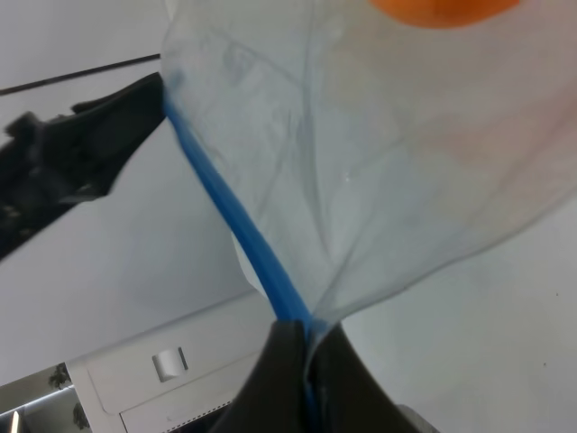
Could you estimate how far the surface at (314, 352) is from the camera, in millimetres? No need to be exact.
101mm
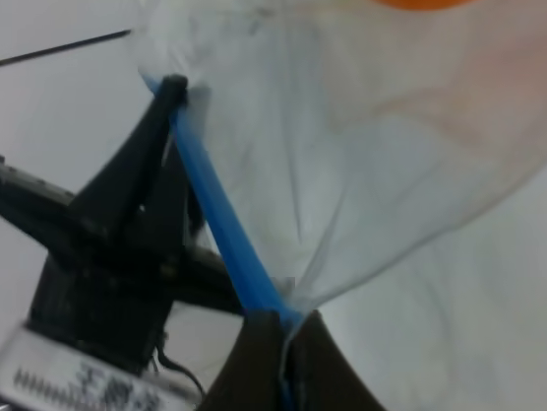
Could you estimate how far the surface at (214, 401) is from the camera, in millimetres? No need to be exact.
84mm
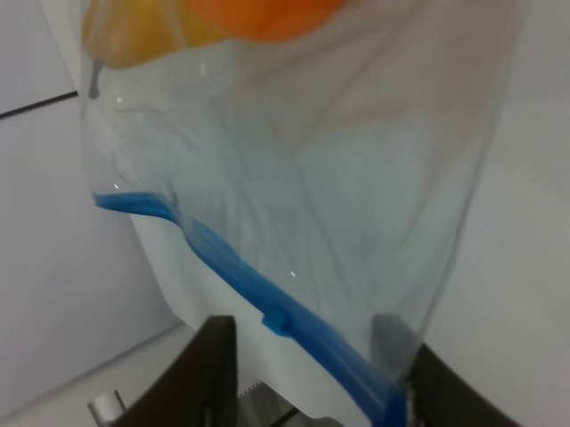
Could you estimate how far the surface at (493, 284) is from the camera, in millimetres? No need to be exact.
192mm
